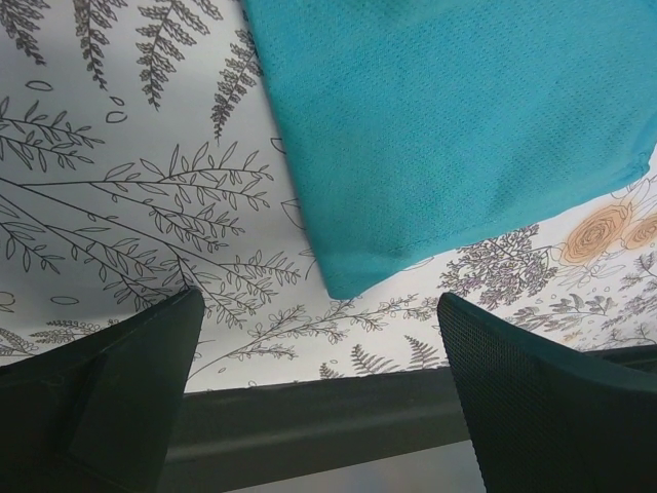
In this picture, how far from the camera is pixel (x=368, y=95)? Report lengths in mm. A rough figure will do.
115 mm
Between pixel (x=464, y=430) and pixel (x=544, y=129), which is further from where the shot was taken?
pixel (x=464, y=430)
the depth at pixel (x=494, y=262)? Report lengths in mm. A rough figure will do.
196 mm
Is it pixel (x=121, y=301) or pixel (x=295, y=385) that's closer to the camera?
pixel (x=121, y=301)
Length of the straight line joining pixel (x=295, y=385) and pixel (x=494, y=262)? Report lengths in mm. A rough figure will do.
120 mm
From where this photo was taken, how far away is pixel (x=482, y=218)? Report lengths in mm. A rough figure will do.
159 mm
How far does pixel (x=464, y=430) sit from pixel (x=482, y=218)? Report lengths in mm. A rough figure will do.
258 mm
